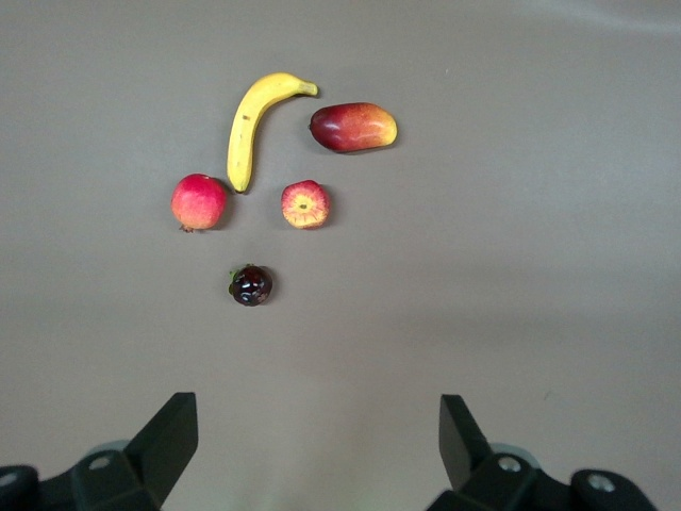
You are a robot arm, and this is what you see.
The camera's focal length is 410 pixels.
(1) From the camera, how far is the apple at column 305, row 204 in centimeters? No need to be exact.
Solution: Approximately 57 cm.
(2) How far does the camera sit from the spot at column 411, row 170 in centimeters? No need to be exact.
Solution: That's 62 cm.
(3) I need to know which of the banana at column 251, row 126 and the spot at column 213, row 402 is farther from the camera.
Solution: I think the spot at column 213, row 402.
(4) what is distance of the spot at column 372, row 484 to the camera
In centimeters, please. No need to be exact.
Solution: It's about 69 cm away.
